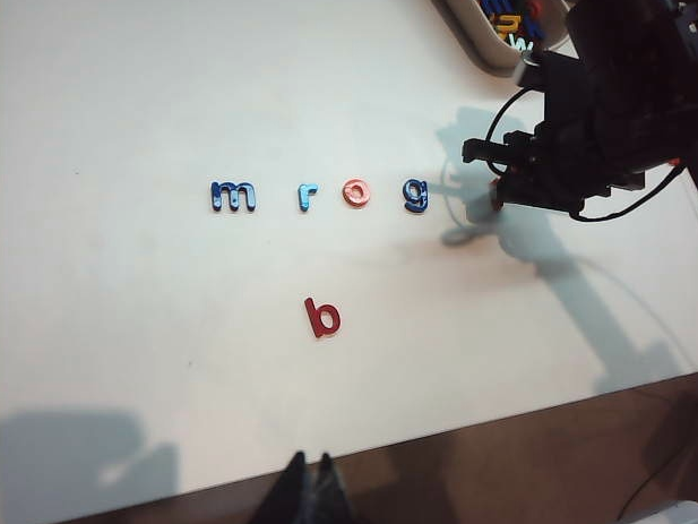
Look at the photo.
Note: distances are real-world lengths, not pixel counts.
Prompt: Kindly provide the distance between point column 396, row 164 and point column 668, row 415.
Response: 132.1 cm

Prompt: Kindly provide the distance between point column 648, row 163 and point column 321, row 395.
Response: 27.4 cm

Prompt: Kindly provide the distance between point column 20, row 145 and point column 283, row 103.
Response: 20.9 cm

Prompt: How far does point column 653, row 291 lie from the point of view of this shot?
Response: 52.6 cm

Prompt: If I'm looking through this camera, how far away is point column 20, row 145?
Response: 38.8 cm

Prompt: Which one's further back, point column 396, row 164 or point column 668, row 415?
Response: point column 668, row 415

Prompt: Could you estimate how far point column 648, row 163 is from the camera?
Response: 32.2 cm

